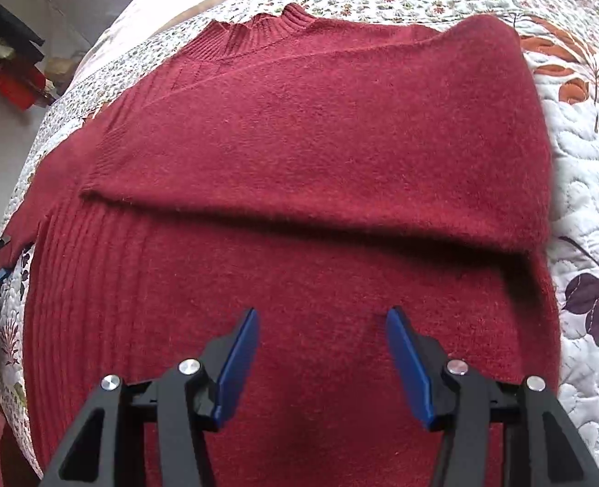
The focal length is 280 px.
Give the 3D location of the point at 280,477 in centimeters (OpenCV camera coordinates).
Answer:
(-1.3, 12.1, 10.9)

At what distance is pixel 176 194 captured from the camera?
0.176m

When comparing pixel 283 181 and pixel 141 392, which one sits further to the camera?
pixel 283 181

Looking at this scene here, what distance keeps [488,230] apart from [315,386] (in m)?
0.104

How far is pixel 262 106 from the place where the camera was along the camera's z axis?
18.0 cm

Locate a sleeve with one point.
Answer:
(44, 192)

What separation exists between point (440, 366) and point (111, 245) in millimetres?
225

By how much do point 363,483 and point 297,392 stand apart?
0.192ft

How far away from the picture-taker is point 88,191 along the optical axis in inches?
8.66

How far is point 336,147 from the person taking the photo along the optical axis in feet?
0.493

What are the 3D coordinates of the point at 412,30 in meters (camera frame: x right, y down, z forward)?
(0.087, -0.175, 0.167)

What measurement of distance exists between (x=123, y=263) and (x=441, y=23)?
1.110 ft

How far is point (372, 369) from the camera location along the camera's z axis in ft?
0.363

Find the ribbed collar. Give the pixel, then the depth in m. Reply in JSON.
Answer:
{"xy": [268, 29], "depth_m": 0.219}

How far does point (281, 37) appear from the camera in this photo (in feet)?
0.687

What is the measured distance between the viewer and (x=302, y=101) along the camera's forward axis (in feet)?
0.559

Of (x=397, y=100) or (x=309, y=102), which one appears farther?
(x=309, y=102)

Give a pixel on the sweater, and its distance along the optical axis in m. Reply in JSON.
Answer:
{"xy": [314, 137], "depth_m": 0.157}

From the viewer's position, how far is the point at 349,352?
11.6 centimetres

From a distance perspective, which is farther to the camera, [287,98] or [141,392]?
[287,98]
